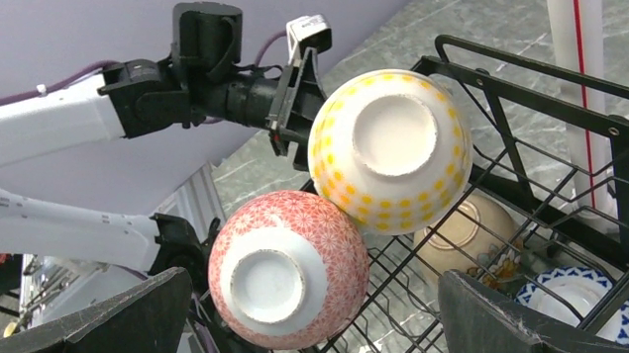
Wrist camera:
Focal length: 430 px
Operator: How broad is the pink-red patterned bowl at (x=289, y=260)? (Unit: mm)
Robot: 106 mm, roughly.
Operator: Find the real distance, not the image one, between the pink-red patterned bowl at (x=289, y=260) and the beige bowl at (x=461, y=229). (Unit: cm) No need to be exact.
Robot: roughly 22 cm
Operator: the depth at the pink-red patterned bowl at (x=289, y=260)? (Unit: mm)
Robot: Estimated at 259 mm.
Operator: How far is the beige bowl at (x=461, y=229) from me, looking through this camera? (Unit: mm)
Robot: About 423 mm from the camera.
